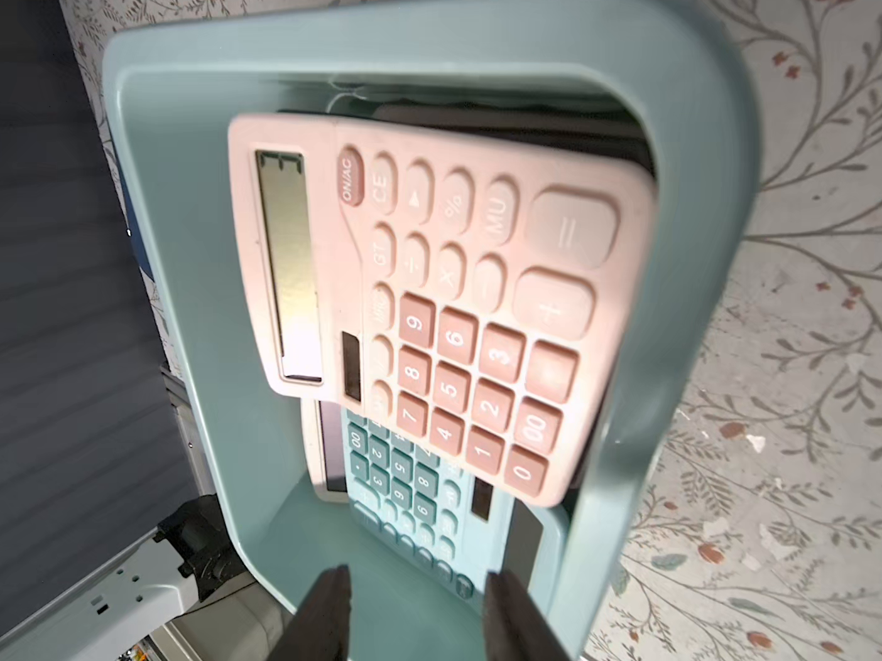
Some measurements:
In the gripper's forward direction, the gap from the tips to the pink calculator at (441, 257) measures 0.072 m.
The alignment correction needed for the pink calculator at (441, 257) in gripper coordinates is 0.005 m right and 0.052 m up.
